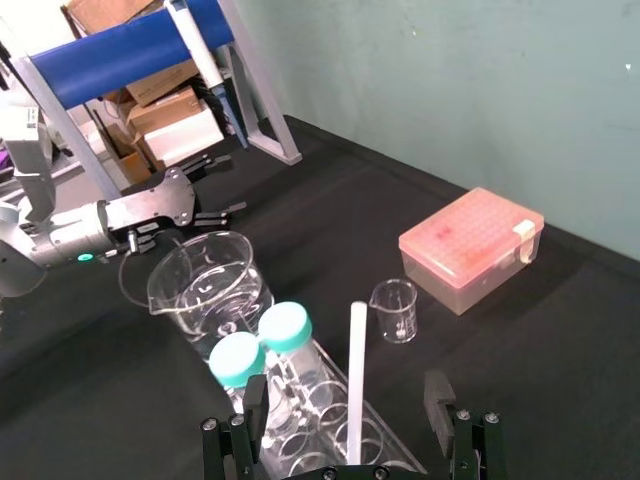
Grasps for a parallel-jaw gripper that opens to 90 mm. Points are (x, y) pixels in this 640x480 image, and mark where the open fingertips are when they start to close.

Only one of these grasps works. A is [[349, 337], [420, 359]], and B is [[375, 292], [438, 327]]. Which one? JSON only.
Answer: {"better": "B", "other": "slips"}

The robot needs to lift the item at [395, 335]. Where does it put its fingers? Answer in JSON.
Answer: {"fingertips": [[363, 321], [430, 310]]}

